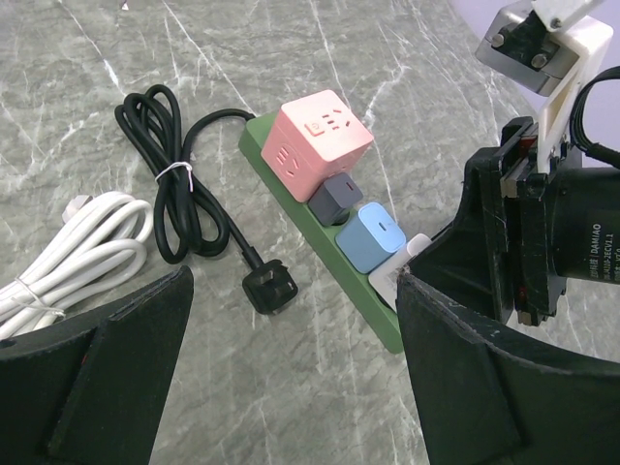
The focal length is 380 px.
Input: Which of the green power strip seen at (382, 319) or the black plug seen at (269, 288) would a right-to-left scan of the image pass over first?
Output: The green power strip.
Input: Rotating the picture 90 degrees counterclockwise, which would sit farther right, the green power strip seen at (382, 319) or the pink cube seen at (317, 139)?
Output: The green power strip.
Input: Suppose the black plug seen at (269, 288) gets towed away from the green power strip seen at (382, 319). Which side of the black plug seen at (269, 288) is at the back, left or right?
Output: Right.
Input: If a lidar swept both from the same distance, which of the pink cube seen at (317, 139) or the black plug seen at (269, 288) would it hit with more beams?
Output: The pink cube.
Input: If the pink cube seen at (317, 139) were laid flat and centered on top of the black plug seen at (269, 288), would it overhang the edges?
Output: Yes.
